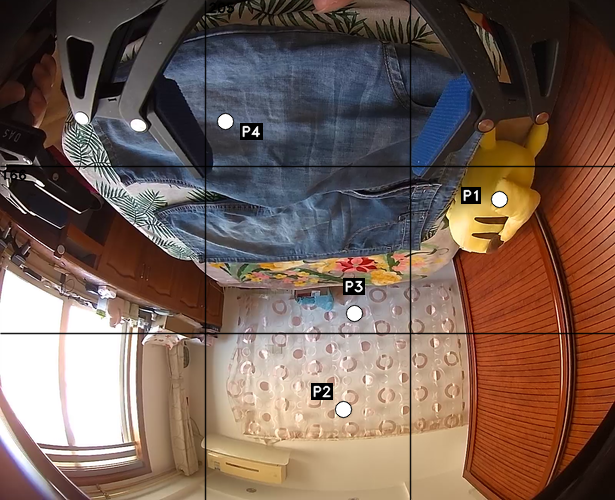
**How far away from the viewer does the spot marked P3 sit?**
Roughly 79.5 in from the viewpoint.

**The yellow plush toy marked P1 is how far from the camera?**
It's 16.5 in away.

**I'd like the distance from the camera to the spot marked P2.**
Its depth is about 64.2 in.

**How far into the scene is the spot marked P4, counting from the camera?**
It's roughly 9.2 in from the lens.

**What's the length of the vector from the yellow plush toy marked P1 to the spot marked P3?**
About 69.2 in apart.

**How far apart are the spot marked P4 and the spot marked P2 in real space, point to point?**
About 83.4 in apart.

